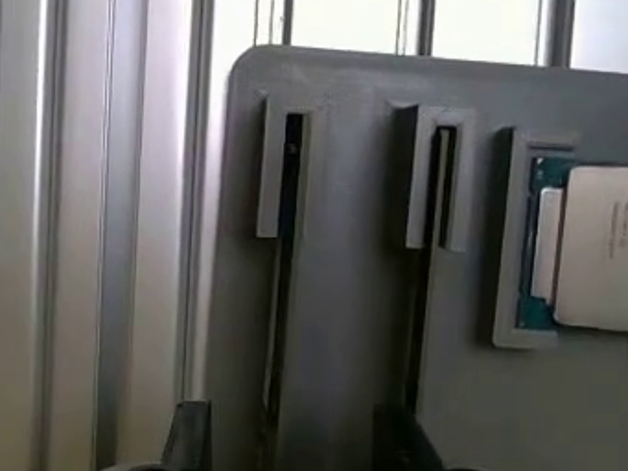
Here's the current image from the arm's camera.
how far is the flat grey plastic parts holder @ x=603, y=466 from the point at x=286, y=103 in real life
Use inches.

roughly 5.4 in

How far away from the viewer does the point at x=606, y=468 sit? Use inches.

roughly 8.4 in

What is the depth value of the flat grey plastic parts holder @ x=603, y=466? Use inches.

roughly 8.4 in

